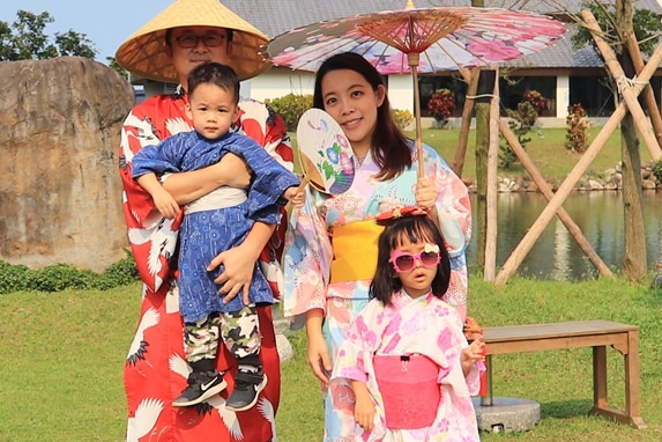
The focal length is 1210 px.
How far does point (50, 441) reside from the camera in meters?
7.19

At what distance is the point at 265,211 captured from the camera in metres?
4.44

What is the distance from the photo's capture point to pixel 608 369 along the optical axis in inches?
353

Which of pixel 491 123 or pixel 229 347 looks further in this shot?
pixel 491 123

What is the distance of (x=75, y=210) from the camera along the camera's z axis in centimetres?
1236

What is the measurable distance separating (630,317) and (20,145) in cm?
637

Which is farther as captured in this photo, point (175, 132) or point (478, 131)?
point (478, 131)

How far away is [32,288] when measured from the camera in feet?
39.2

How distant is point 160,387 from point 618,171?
30851mm

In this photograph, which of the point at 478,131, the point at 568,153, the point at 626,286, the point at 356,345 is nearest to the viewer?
the point at 356,345

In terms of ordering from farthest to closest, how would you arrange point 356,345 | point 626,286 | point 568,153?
point 568,153, point 626,286, point 356,345

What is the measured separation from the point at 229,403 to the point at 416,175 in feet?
3.56

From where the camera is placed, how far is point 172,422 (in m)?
4.52

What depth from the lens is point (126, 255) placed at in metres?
12.4

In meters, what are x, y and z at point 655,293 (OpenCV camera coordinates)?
(2.87, 0.64, 10.83)

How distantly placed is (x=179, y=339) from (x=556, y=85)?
35.9 m

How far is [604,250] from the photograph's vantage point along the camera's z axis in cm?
1974

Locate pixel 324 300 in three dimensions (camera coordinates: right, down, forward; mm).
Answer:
(-26, 289, 4415)

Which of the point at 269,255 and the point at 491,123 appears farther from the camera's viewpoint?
the point at 491,123

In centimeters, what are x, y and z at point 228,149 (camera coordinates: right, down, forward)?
(-38, -26, 443)

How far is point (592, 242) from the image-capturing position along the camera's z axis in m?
21.1

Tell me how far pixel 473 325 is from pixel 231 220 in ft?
3.16

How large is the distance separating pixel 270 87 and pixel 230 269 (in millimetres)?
32363
